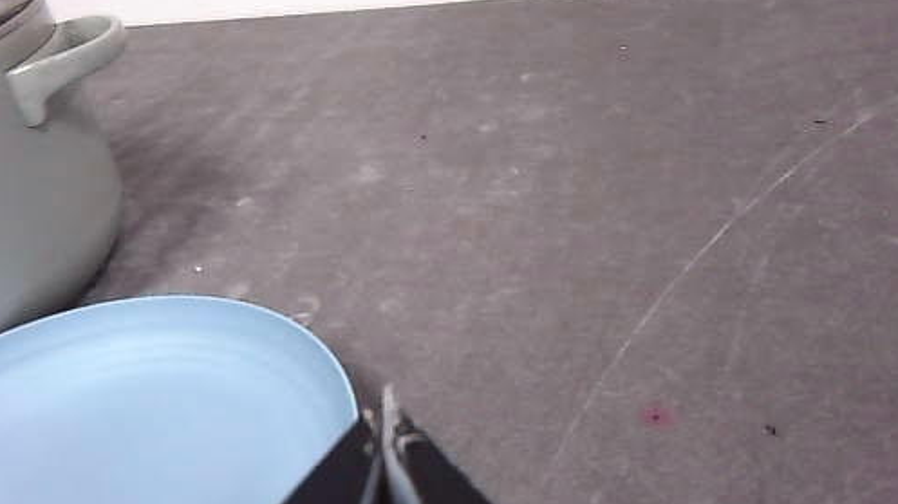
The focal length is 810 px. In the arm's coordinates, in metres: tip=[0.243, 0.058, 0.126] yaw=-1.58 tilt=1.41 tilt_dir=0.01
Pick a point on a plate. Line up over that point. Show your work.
Plate: pixel (103, 445)
Going straight down, the gripper lands: below the image
Gap right in the image ≈ -0.117 m
Gap up in the image ≈ 0.130 m
Image right, in the arm's axes = (cos(yaw), sin(yaw)) = (cos(-1.58), sin(-1.58)) = (-0.009, -1.000)
Image up, in the arm's axes = (-sin(yaw), cos(yaw)) = (1.000, -0.009)
Move = gap right × image right + gap up × image up = -0.117 × (-0.009, -1.000) + 0.130 × (1.000, -0.009) = (0.131, 0.116) m
Target = tip + move = (0.243, 0.058) + (0.131, 0.116) = (0.374, 0.174) m
Length of the move = √(0.131² + 0.116²) = 0.175 m
Lined up before moving (within 0.02 m)? 0.175 ≥ 0.02, so no
